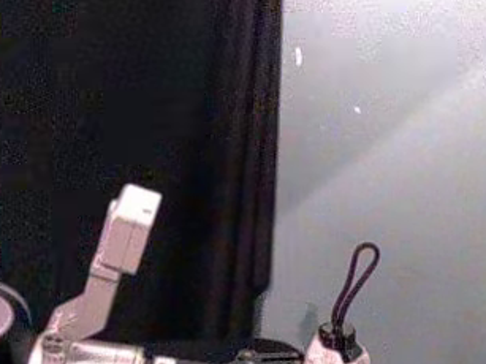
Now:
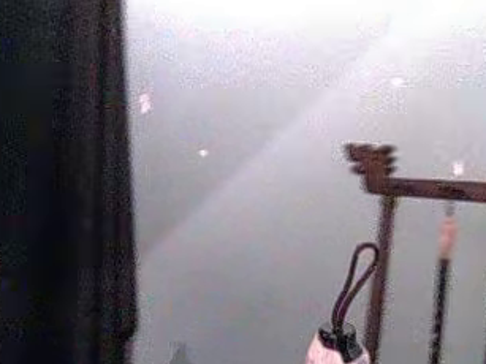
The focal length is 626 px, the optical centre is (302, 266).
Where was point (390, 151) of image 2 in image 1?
out of view
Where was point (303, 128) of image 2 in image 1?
[475, 86]
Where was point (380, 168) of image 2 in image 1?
out of view
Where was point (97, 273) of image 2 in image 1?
[238, 227]
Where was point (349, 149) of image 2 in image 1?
out of view
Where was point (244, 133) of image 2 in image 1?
[406, 90]
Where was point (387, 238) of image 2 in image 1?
out of view
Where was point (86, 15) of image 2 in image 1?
out of view
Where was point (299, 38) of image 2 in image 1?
out of view
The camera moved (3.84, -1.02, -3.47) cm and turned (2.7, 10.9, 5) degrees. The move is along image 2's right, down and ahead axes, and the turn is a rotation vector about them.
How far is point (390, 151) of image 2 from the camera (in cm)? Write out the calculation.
In image 1: out of view, so can't triangulate
Estimated depth ≈ 47.9 cm
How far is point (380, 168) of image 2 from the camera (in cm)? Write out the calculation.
In image 1: out of view, so can't triangulate
Estimated depth ≈ 48.0 cm
